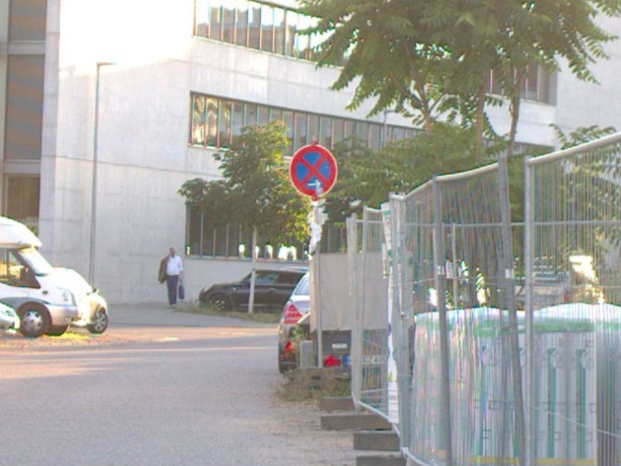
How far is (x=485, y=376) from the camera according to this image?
1868 cm

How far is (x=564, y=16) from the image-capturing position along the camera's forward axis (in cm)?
3682

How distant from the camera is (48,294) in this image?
6911 cm

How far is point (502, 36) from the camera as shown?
36982 millimetres

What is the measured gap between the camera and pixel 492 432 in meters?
18.5

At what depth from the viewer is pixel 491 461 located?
728 inches
